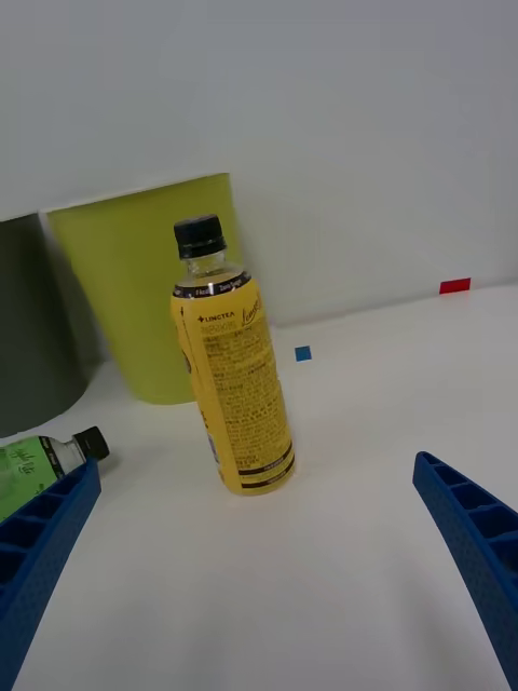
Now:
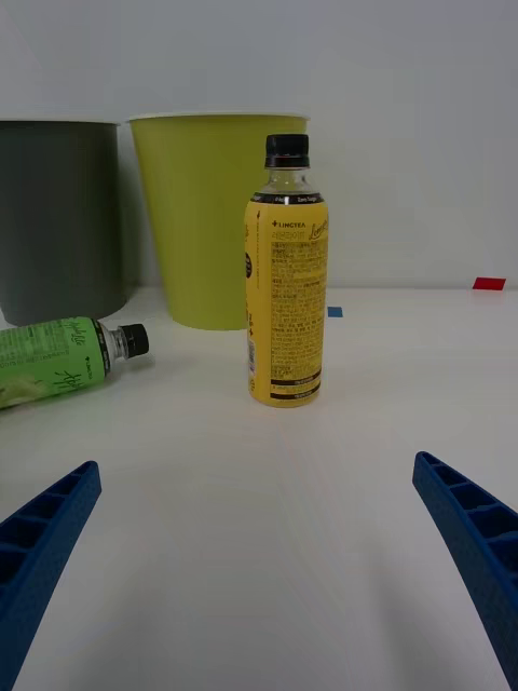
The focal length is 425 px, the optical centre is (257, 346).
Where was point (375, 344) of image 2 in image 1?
[348, 388]
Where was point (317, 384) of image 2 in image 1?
[291, 461]
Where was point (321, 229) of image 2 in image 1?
[253, 312]
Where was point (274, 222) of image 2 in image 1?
[200, 318]
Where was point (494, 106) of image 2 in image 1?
[419, 114]
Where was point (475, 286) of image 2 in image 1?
[441, 291]
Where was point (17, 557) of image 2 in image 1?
on the gripper
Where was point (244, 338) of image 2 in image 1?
hidden
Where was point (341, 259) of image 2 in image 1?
[300, 293]
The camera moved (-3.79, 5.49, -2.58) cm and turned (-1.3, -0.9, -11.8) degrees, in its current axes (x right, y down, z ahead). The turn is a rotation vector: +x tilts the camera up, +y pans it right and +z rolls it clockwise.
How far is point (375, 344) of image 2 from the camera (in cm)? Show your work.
In image 1: (348, 388)
Lens distortion: small
With the camera's turn undone = (348, 388) rotated by (1.3, 0.9, 11.8) degrees = (345, 397)
Disparity in y = 397 - 344 = 53 px
Pixels from centre = 397 - 346 = 51 px
Depth = (focal length * move down - pixels from centre * move ahead) / disparity = (425 * 5.49 - 51 * (-2.58)) / 53 = (2333.25 - (-131.58)) / 53 = 2464.83 / 53 = 46.5 cm
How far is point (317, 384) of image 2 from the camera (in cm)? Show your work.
In image 1: (291, 461)
Lens distortion: small
With the camera's turn undone = (291, 461) rotated by (1.3, 0.9, 11.8) degrees = (274, 456)
Disparity in y = 456 - 384 = 72 px
Pixels from centre = 456 - 346 = 110 px
Depth = (focal length * move down - pixels from centre * move ahead) / disparity = (425 * 5.49 - 110 * (-2.58)) / 72 = (2333.25 - (-283.8)) / 72 = 2617.05 / 72 = 36.3 cm
